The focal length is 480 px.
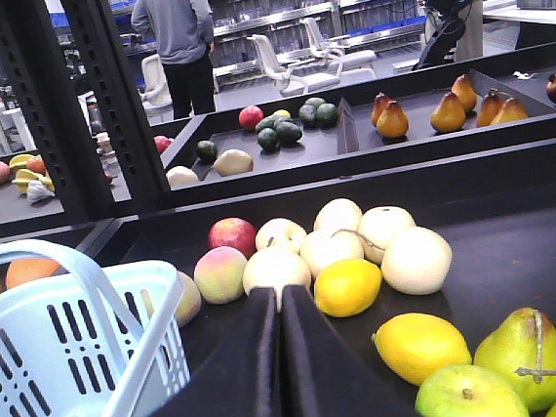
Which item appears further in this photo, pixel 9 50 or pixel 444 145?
pixel 444 145

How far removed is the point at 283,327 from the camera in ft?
0.343

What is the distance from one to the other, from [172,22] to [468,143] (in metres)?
2.508

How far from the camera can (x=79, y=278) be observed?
301mm

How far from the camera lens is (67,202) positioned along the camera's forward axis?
88.2 centimetres

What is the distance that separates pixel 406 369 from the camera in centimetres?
44.3

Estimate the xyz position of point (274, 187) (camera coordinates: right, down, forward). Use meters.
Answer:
(-0.007, -0.040, 0.915)

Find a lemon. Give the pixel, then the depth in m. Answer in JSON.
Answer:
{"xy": [347, 287], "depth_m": 0.556}

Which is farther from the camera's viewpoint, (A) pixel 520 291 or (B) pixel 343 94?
(B) pixel 343 94

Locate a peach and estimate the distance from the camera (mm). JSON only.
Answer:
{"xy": [220, 275], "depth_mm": 640}

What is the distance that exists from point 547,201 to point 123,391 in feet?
2.185

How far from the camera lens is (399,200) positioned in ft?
2.642

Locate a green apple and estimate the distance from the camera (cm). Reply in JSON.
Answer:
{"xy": [474, 406], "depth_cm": 34.5}

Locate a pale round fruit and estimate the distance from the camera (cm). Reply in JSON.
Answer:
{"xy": [277, 269], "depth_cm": 58.8}

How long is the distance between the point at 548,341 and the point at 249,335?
0.372 meters

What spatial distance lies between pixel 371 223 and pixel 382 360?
8.03 inches

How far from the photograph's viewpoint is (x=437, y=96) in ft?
4.718

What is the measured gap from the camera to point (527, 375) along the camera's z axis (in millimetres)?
382

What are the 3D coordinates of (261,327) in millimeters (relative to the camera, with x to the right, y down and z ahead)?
(-3, 23, 95)

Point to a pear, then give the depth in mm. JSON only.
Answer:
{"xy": [521, 353], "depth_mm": 386}

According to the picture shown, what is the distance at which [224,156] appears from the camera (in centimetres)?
108.3

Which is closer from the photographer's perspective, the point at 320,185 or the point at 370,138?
the point at 320,185
